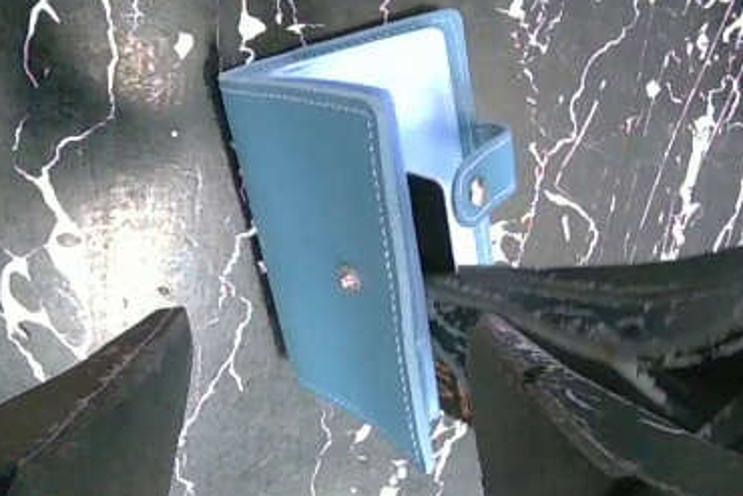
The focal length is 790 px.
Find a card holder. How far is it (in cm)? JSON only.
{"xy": [338, 117], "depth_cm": 19.2}
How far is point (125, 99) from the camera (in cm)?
22.4
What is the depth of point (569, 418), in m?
0.092
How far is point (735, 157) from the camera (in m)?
0.342
